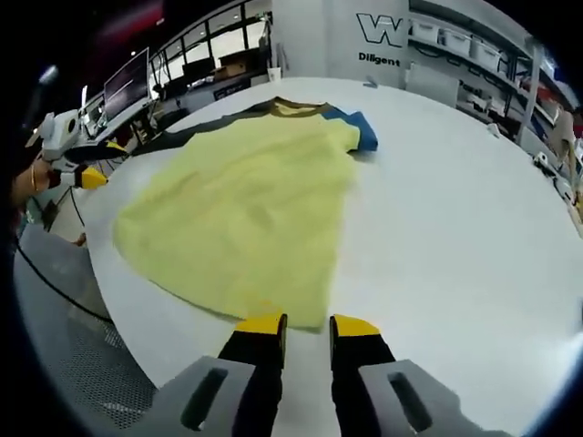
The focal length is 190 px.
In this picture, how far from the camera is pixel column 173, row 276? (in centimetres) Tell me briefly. From the lens, pixel column 173, row 276 is about 14.7 centimetres away.
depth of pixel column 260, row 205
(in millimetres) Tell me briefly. The camera is separated from pixel column 260, row 205 by 189 millimetres.
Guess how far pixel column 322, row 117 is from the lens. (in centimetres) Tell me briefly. Pixel column 322, row 117 appears at a camera distance of 32.2 centimetres.
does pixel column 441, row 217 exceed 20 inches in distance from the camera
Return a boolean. false
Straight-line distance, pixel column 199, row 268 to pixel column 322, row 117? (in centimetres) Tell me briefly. As the crow flies, pixel column 199, row 268 to pixel column 322, row 117 is 32.3 centimetres.
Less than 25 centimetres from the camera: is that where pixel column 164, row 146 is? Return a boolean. false
